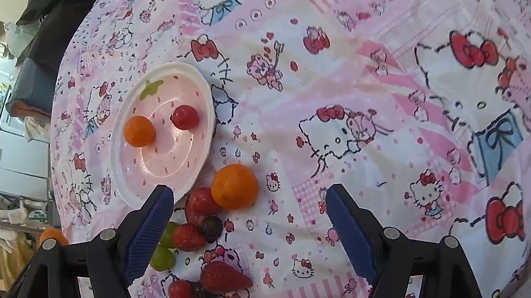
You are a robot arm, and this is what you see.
Looking at the image, the green grape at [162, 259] is positioned relative to the plate at [172, 162] in this vertical direction: down.
Toward the cherry tomato at [185, 116], the green grape must move in the image in this vertical direction: up.
To bring the green grape to the horizontal middle of the image, push it to the right.
